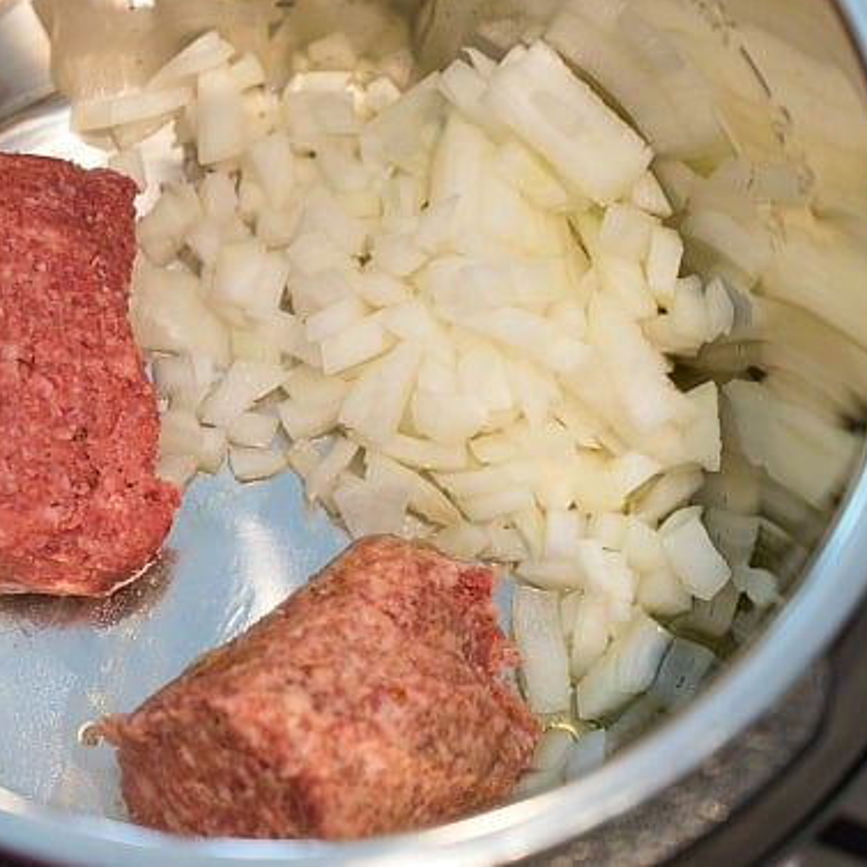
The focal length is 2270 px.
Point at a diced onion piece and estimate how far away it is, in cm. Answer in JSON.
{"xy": [622, 670], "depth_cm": 41.6}
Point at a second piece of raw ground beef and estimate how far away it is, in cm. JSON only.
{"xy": [336, 711], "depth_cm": 37.5}
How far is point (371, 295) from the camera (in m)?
0.442
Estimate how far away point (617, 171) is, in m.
0.437
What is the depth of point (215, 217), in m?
0.457
